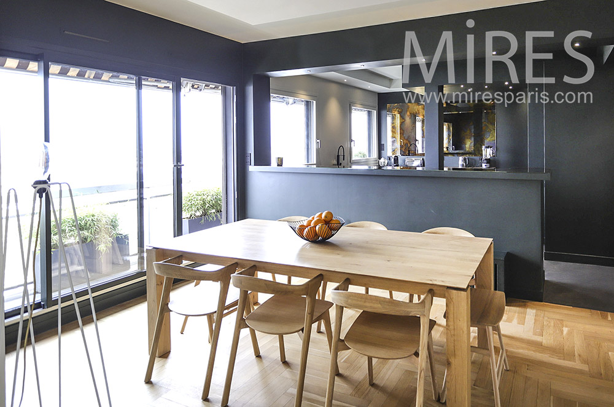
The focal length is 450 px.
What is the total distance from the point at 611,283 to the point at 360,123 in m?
6.17

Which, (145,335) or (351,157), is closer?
(145,335)

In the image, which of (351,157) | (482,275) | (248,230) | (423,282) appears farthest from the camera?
(351,157)

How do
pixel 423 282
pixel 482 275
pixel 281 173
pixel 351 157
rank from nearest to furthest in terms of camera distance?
1. pixel 423 282
2. pixel 482 275
3. pixel 281 173
4. pixel 351 157

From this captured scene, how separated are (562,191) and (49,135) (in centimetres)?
515

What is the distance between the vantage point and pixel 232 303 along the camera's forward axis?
264cm

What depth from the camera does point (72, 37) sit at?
3.53 metres

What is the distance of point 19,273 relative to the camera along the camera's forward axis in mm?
3404

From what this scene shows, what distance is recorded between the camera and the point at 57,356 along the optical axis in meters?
2.98

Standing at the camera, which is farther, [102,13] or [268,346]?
[102,13]

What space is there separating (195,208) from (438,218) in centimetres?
257

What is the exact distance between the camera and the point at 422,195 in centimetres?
446

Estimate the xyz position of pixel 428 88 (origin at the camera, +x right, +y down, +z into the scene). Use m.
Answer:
(1.51, -1.43, 5.65)

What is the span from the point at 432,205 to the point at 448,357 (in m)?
2.52

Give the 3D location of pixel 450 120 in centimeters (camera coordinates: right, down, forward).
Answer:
(232, -133, 732)

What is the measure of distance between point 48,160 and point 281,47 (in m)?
3.81

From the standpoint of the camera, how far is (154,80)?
4367mm

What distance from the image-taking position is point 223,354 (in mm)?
2992

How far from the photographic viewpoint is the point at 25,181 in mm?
3344

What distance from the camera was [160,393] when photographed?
252cm

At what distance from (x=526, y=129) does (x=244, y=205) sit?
146 inches

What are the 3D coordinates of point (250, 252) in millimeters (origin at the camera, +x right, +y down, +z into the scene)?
(-336, 289, 2693)

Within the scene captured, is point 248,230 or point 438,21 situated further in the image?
point 438,21
